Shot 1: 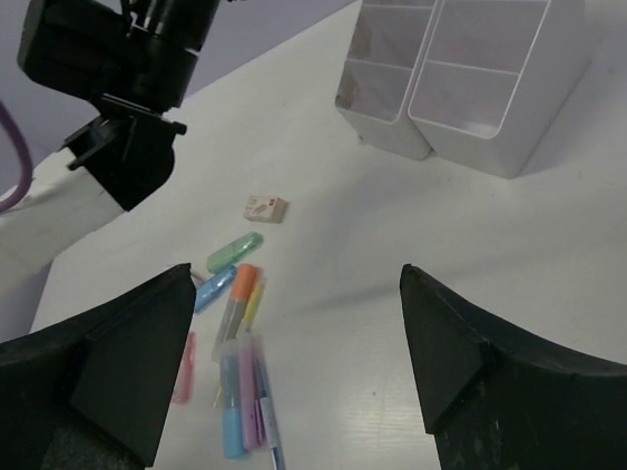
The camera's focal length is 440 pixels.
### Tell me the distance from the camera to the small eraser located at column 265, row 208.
Estimated at 54.5 cm.

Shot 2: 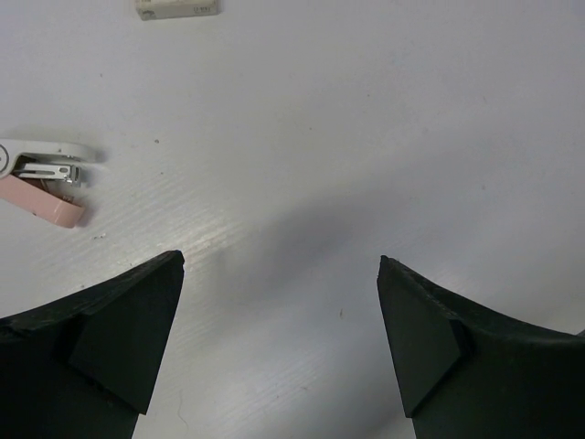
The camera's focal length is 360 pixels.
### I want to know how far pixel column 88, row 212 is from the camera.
I'd say 24.2 cm.

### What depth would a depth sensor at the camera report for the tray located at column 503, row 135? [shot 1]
About 34.1 cm from the camera.

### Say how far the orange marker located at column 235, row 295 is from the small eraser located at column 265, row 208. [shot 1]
Straight line: 11.2 cm.

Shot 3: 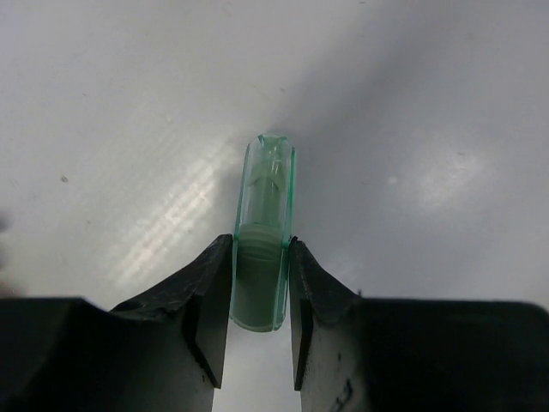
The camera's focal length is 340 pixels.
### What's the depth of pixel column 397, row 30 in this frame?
About 14.8 cm from the camera.

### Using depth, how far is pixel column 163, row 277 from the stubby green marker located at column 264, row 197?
Around 6.8 cm.

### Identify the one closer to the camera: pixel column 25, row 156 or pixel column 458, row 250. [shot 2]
Pixel column 25, row 156, it seems.

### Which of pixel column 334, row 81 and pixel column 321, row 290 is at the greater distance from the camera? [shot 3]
Pixel column 334, row 81 lies farther out.

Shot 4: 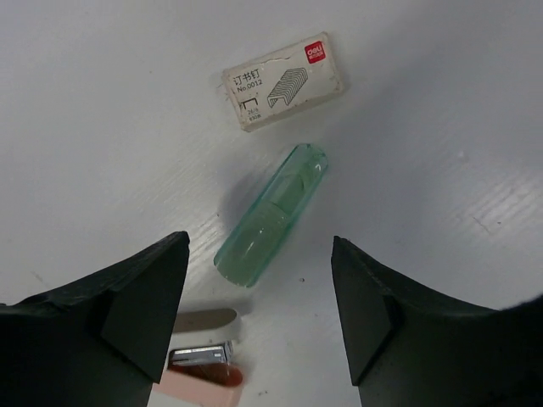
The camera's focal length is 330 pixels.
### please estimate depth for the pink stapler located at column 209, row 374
About 18.4 cm from the camera.

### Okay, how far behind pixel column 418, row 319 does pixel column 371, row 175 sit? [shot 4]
That's about 11.7 cm.

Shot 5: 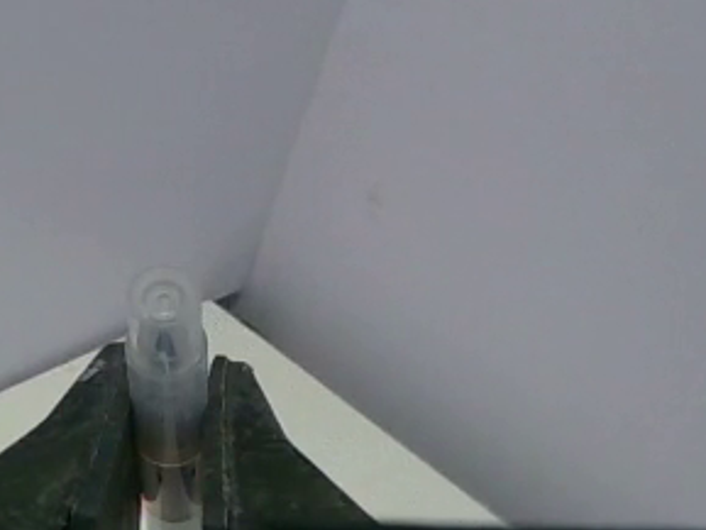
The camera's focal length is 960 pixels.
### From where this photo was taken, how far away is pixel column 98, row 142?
Its depth is about 43.1 cm.

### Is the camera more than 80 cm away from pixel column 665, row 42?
no

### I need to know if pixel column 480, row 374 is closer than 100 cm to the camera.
yes

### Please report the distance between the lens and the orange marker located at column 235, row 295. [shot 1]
51.4 cm, roughly.

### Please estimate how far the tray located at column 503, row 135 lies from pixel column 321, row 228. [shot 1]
Straight line: 22.5 cm.

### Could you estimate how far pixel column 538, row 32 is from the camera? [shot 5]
Close to 48.8 cm.

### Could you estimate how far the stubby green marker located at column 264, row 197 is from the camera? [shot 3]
14.1 cm or so.

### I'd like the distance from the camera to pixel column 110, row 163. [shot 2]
That's 24.6 cm.

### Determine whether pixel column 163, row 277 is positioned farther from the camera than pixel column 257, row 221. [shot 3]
yes

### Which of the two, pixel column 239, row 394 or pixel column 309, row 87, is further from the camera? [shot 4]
Probably pixel column 239, row 394.

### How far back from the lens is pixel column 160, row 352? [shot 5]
Around 11.8 cm.

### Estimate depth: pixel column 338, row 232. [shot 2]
It's about 26.1 cm away.

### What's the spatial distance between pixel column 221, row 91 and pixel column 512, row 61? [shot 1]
Around 51.6 cm, point to point.

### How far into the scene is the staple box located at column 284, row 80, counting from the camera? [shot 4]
I'd say 16.0 cm.

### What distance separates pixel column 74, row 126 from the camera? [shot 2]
Pixel column 74, row 126 sits about 24.4 cm away.

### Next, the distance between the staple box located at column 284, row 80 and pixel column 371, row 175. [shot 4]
Just about 6.6 cm.

